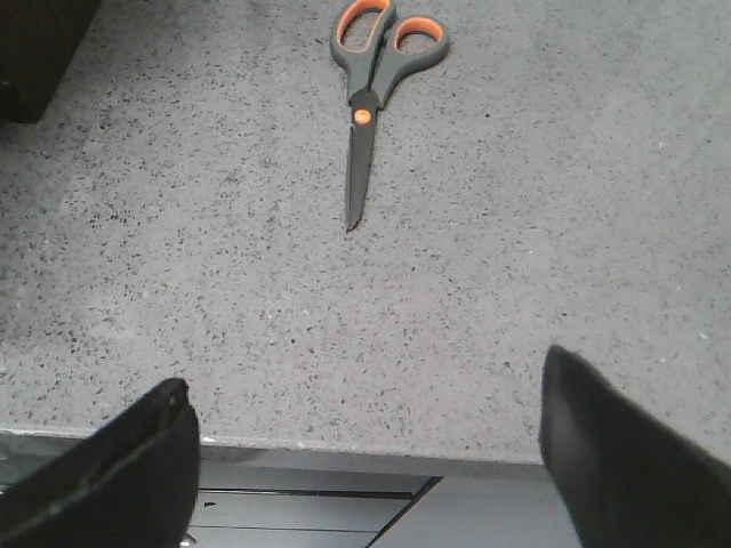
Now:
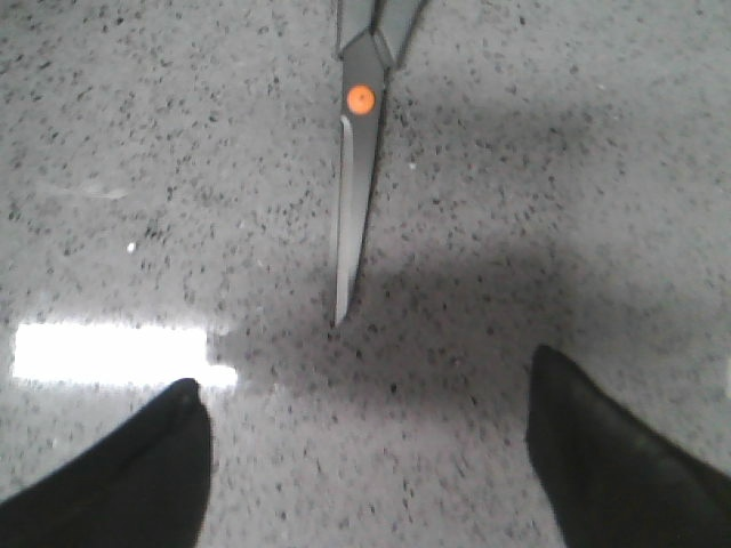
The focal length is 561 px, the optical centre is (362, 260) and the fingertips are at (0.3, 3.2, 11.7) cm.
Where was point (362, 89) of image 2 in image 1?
[363, 110]
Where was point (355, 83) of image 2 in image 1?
[358, 108]
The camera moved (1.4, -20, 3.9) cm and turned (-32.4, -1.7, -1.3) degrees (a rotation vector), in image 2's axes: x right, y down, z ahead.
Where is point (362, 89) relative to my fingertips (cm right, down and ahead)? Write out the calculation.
Same point in image 1: (363, 110)
Lens distortion: small
With the camera's turn undone = (363, 110) rotated by (32.4, 1.7, 1.3) degrees = (394, -349)
Disparity in y = -349 − 89 = -438 px
Pixels from centre = -349 − 260 = -609 px
Depth = (focal length × move down − pixels from centre × move ahead) ÷ disparity = (561 × (-20) − (-609) × 3.9) ÷ (-438) = (-11220 − (-2375.1)) ÷ (-438) = -8844.9 ÷ (-438) = 20.2 cm
Right of the camera = (x − centre x) × depth ÷ focal length = (362 − 362) × 20.2 ÷ 561 = 0.0 cm
Down from the camera = (y − centre y) × depth ÷ focal length = (89 − 260) × 20.2 ÷ 561 = -6.2 cm
From the fingertips = (right, down, depth) − fingertips = (0.0, -6.2, 20.2) − (0.3, 3.2, 11.7) = (-0.3, -9.4, 8.5) cm
If I closed now, would that point be between the fingertips? no
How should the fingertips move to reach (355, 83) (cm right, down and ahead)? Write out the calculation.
Same point in image 1: (358, 108)
Lens distortion: small
With the camera's turn undone = (358, 108) rotated by (32.4, 1.7, 1.3) degrees = (387, -354)
Disparity in y = -354 − 83 = -437 px
Pixels from centre = -354 − 260 = -614 px
Depth = (focal length × move down − pixels from centre × move ahead) ÷ disparity = (561 × (-20) − (-614) × 3.9) ÷ (-437) = (-11220 − (-2394.6)) ÷ (-437) = -8825.4 ÷ (-437) = 20.2 cm
Right of the camera = (x − centre x) × depth ÷ focal length = (355 − 362) × 20.2 ÷ 561 = -0.3 cm
Down from the camera = (y − centre y) × depth ÷ focal length = (83 − 260) × 20.2 ÷ 561 = -6.4 cm
From the fingertips = (right, down, depth) − fingertips = (-0.3, -6.4, 20.2) − (0.3, 3.2, 11.7) = (-0.6, -9.6, 8.5) cm
If I closed now, would that point be between the fingertips? no
